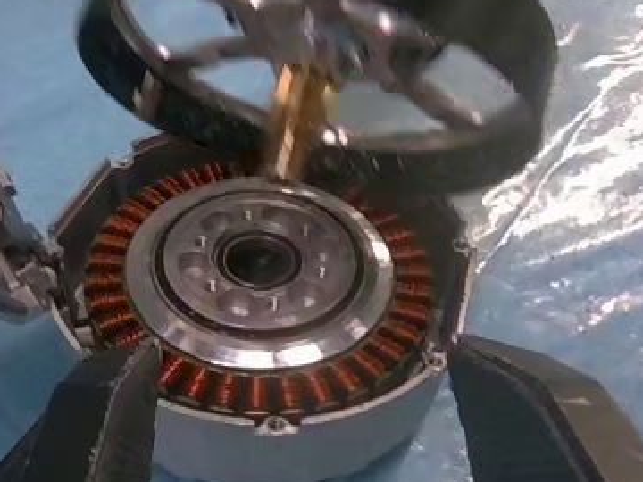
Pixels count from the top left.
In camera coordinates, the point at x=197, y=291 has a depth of 5.8 in.
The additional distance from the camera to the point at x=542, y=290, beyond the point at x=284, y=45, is 2.1 in.
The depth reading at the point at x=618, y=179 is 9.4 in.
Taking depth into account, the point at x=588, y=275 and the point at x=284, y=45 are 4.4 in apart.
